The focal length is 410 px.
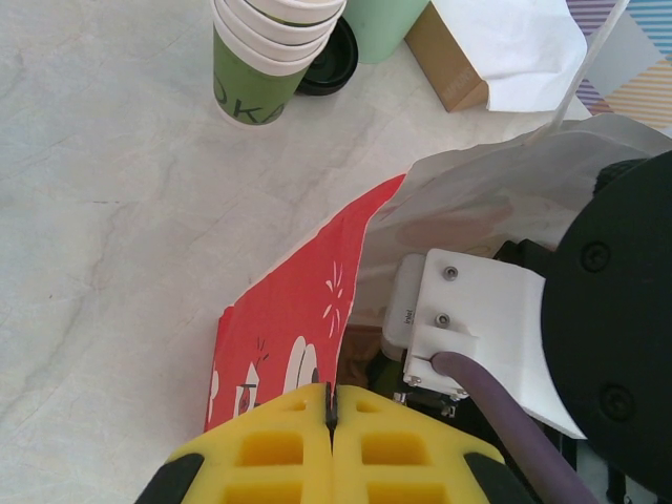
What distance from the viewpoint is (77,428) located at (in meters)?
0.272

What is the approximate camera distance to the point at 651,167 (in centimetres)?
7.6

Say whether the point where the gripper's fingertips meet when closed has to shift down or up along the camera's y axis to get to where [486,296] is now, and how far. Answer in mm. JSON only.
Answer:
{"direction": "up", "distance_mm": 19}

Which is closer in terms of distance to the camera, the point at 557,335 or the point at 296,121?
the point at 557,335

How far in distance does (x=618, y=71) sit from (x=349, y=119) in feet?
1.491

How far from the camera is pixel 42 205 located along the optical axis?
11.91 inches

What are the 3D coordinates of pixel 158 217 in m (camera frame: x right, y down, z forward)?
(-0.138, -0.028, 0.330)

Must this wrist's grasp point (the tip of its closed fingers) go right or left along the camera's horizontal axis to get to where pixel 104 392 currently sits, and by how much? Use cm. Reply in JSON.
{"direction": "left", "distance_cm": 15.7}

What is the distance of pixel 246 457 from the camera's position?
0.226 feet

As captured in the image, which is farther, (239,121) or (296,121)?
(296,121)

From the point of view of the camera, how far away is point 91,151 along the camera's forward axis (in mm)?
326

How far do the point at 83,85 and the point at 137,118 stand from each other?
0.160 feet

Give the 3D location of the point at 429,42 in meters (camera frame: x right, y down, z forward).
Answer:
(0.112, -0.236, 0.459)

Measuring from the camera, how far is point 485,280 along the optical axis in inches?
5.99

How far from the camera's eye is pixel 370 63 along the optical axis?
457 millimetres

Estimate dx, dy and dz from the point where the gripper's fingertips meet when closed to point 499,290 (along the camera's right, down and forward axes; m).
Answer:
(0.061, -0.022, 0.057)

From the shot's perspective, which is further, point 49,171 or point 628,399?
point 49,171

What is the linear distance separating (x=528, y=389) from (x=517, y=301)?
0.030 m

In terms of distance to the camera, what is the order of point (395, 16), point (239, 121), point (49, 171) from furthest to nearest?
1. point (395, 16)
2. point (239, 121)
3. point (49, 171)

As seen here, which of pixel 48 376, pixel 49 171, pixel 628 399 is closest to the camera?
pixel 628 399

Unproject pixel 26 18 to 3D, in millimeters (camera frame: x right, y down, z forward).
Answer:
(-250, -194, 338)

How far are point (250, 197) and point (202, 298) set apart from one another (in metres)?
0.098

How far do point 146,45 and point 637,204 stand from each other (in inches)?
16.08

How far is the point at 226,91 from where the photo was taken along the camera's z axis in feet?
1.101

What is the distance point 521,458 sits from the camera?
0.076m

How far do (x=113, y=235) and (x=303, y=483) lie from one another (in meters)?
0.307

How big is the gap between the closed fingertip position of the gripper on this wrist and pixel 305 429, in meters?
0.023
